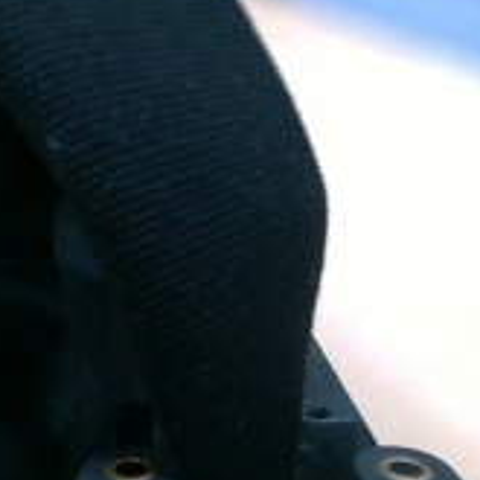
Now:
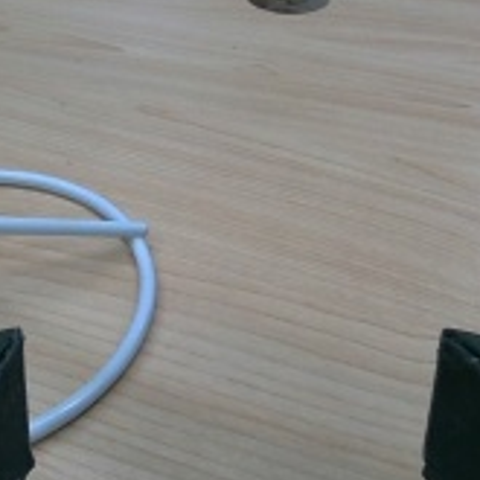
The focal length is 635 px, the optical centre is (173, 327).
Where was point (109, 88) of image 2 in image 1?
out of view
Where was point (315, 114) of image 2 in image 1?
out of view
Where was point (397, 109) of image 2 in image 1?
out of view
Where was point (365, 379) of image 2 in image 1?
out of view
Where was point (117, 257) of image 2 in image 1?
out of view
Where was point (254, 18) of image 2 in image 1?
out of view
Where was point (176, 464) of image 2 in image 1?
out of view
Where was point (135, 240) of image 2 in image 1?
out of view
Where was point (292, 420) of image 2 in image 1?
out of view
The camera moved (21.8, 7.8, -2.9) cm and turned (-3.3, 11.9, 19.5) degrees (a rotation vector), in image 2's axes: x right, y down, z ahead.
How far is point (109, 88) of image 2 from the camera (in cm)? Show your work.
In image 1: out of view, so can't triangulate
Estimated depth: about 30.4 cm
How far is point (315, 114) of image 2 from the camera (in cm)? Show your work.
In image 1: out of view, so can't triangulate
Estimated depth: about 28.5 cm
